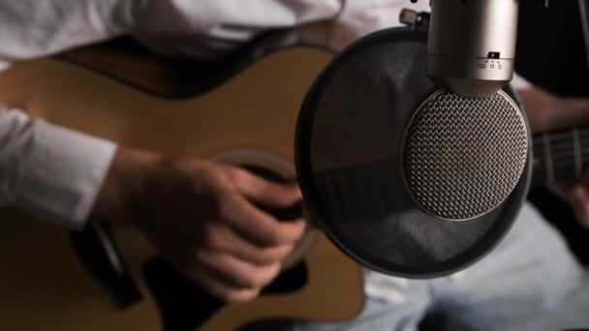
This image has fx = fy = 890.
Relative to the camera, is the spot at column 492, row 58 farther off than the pop filter ring? Yes or no?
No.
Based on this photo, what's the distance between the spot at column 481, row 8 and the pop filter ring at pixel column 331, row 225 in metres? Number only.
0.159
Less than 0.6 m from the camera: is that where the spot at column 481, row 8 is? Yes or no?
Yes.
Find the depth of the microphone grille. Use metres. Number only.
0.479
Compute the depth of the pop filter at pixel column 408, row 160 in camera coordinates. Use metres. Number only.
0.479
